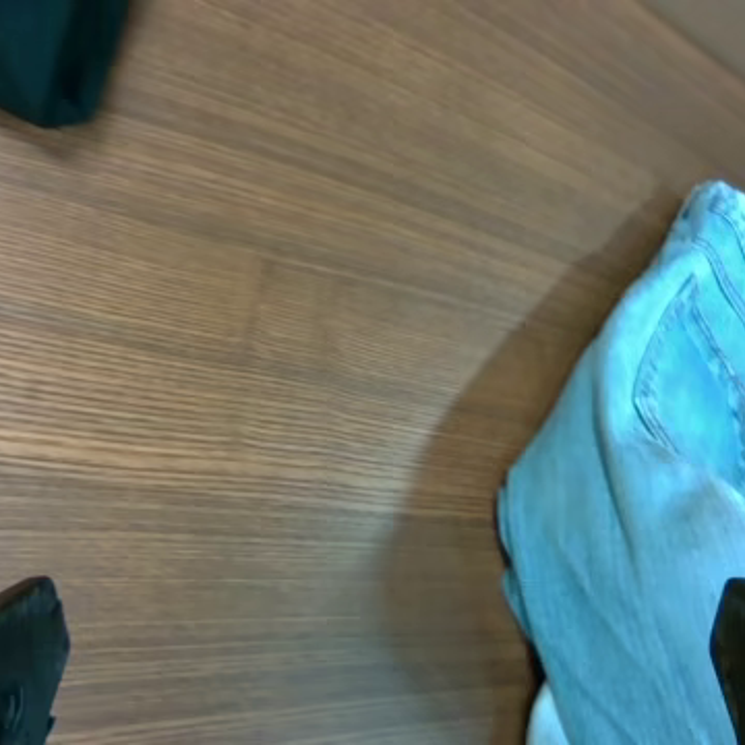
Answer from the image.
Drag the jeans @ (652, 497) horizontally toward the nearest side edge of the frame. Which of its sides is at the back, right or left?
left
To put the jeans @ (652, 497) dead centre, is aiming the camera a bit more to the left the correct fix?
no
